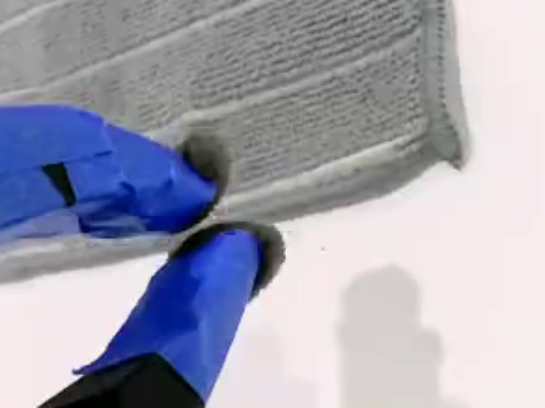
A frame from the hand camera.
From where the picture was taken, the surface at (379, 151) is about 7.2 in away.
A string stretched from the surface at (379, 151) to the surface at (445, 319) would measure 1.5 in.
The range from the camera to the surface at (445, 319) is 6.9 in.
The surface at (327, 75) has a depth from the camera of 7.7 in.
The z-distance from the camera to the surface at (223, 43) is 8.5 in.
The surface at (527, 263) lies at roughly 6.6 in from the camera.
